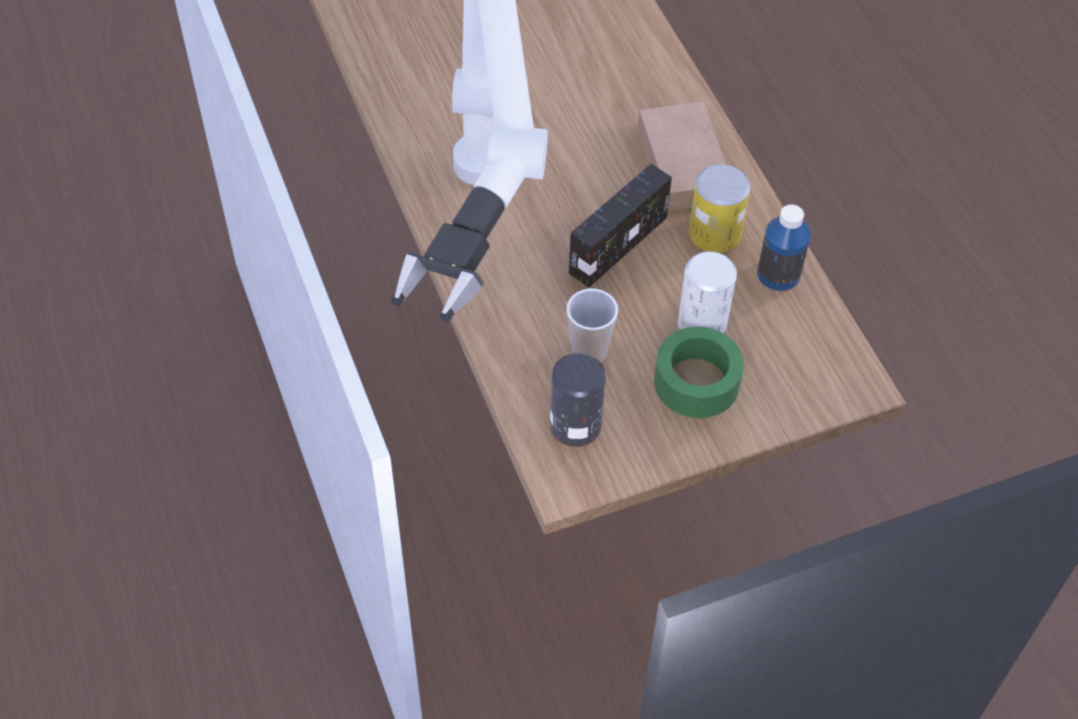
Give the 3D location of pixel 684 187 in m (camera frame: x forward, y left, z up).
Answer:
(2.189, -0.205, 0.243)

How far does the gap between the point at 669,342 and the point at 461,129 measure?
51.1 cm

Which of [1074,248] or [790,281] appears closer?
[790,281]

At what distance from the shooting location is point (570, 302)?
1998 millimetres

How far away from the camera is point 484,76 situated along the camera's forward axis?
209.6 cm

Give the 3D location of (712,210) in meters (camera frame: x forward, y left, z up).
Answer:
(2.096, -0.233, 0.202)

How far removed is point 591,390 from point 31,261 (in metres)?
1.54

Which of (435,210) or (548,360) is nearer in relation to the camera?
(548,360)

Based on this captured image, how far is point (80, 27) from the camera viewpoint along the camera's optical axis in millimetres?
3379

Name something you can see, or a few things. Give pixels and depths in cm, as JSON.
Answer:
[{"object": "can", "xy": [718, 208], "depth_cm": 208.9}]

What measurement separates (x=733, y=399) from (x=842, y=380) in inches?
6.10

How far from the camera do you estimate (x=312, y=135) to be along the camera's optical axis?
3203 millimetres

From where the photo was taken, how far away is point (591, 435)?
1.97m

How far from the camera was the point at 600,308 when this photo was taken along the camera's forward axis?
2.03 meters

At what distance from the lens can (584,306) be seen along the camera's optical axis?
6.661 feet

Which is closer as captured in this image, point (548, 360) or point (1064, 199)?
point (548, 360)

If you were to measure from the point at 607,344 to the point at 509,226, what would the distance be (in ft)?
0.89

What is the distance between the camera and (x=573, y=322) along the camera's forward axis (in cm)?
197.9
